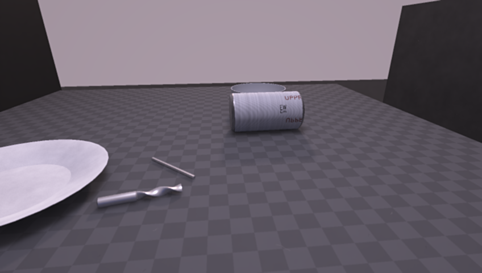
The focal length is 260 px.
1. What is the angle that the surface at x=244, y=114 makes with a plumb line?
12 degrees.
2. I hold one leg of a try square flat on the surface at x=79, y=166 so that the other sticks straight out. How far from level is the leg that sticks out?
68 degrees.
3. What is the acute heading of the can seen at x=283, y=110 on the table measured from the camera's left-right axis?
7 degrees.
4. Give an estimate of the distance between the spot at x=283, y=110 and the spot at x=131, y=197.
26.4cm.
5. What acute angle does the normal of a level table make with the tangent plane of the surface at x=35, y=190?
90 degrees.
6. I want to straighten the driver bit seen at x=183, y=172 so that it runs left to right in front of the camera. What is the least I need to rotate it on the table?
37 degrees.
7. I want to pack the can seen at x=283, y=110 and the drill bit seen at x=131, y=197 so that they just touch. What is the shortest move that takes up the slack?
16.4cm.
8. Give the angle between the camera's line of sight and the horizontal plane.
22 degrees.
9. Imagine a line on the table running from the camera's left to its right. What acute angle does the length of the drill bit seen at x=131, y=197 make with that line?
19 degrees.
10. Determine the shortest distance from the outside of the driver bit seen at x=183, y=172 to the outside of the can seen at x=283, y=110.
13.1cm.
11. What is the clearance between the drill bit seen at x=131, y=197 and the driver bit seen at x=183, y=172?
2.3cm.
